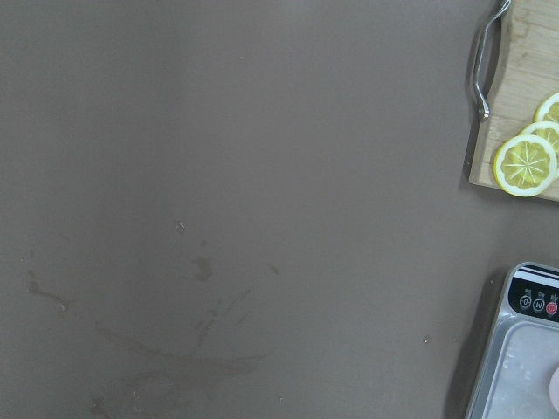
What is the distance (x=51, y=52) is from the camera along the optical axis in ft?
1.142

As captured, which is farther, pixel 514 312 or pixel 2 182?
pixel 514 312

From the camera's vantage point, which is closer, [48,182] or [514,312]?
[48,182]

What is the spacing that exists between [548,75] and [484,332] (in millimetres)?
255

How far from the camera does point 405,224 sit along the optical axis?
0.394m

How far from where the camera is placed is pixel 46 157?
355 mm

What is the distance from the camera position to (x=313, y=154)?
379 millimetres

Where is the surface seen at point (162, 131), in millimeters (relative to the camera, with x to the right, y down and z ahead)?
(-105, -72, 363)

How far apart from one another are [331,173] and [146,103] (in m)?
0.178

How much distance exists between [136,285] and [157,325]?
0.042 meters

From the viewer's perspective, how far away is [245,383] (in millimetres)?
390

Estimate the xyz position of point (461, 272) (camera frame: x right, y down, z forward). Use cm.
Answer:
(18.0, 6.0, 40.3)

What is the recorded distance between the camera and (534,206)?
1.330ft

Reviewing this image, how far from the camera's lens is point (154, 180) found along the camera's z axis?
1.201 feet

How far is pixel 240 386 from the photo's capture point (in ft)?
1.280

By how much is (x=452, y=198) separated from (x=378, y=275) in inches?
4.08

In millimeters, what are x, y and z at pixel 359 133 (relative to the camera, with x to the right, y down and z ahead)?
(75, -73, 382)

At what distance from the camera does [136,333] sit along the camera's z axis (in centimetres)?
37.6

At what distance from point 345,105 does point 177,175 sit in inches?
6.60

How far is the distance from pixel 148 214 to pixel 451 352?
12.82 inches
